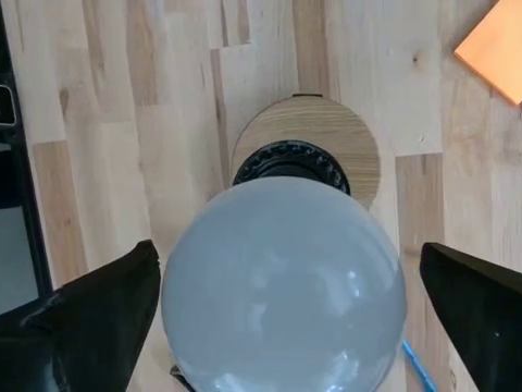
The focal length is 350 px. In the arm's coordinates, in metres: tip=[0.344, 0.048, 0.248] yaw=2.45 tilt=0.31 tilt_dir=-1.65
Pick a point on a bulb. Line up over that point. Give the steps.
Bulb: at (281, 289)
Spot straight below the gripper: (295, 257)
Offset right in the picture ≈ -0.001 m
Offset up in the picture ≈ 0.000 m
Picture right, in the arm's axes = (cos(yaw), sin(yaw)) = (cos(2.45), sin(2.45)) = (-0.770, 0.638)
Picture up, in the arm's axes = (-sin(yaw), cos(yaw)) = (-0.638, -0.770)
Move = offset right × picture right + offset up × picture up = -0.001 × (-0.770, 0.638) + 0.000 × (-0.638, -0.770) = (0.001, -0.001) m
Target = tip + move = (0.344, 0.048) + (0.001, -0.001) = (0.345, 0.047) m
Length of the move = √(0.001² + (-0.001)²) = 0.001 m
Lined up before moving (within 0.02 m)? 0.001 < 0.02, so yes
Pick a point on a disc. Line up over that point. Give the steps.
Disc: at (352, 137)
Spot straight below the gripper: (295, 257)
Offset right in the picture ≈ 0.031 m
Offset up in the picture ≈ 0.050 m
Picture right, in the arm's axes = (cos(yaw), sin(yaw)) = (cos(2.45), sin(2.45)) = (-0.770, 0.638)
Picture up, in the arm's axes = (-sin(yaw), cos(yaw)) = (-0.638, -0.770)
Move = offset right × picture right + offset up × picture up = 0.031 × (-0.770, 0.638) + 0.050 × (-0.638, -0.770) = (-0.056, -0.019) m
Target = tip + move = (0.344, 0.048) + (-0.056, -0.019) = (0.288, 0.029) m
Length of the move = √((-0.056)² + (-0.019)²) = 0.059 m
Lined up before moving (within 0.02 m)? 0.059 ≥ 0.02, so no
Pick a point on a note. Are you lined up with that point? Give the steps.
Note: at (521, 44)
Spot straight below the gripper: (295, 257)
Offset right in the picture ≈ 0.176 m
Offset up in the picture ≈ 0.133 m
Picture right, in the arm's axes = (cos(yaw), sin(yaw)) = (cos(2.45), sin(2.45)) = (-0.770, 0.638)
Picture up, in the arm's axes = (-sin(yaw), cos(yaw)) = (-0.638, -0.770)
Move = offset right × picture right + offset up × picture up = 0.176 × (-0.770, 0.638) + 0.133 × (-0.638, -0.770) = (-0.220, 0.010) m
Target = tip + move = (0.344, 0.048) + (-0.220, 0.010) = (0.124, 0.058) m
Length of the move = √((-0.220)² + 0.010²) = 0.220 m
Lined up (within 0.02 m)? 0.220 ≥ 0.02, so no
